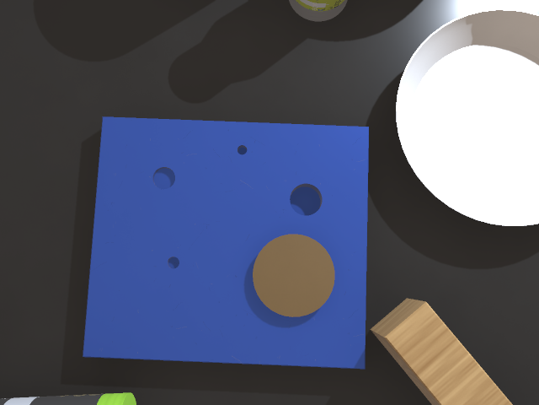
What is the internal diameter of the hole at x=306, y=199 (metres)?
0.020
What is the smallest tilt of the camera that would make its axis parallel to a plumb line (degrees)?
8
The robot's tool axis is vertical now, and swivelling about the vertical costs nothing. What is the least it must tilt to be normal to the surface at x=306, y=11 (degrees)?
90
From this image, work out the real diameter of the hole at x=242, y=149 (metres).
0.006
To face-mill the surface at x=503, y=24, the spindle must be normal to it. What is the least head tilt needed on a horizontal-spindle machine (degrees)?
31
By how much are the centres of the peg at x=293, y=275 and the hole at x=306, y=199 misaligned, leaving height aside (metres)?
0.048
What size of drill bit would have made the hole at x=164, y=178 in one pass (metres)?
0.014
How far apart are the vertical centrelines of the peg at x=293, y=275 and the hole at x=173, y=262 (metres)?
0.075
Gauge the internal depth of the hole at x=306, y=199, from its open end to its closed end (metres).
0.012
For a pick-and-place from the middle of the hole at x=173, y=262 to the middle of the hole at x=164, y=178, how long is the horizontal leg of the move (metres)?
0.054
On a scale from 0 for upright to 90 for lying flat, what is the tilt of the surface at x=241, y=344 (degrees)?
90
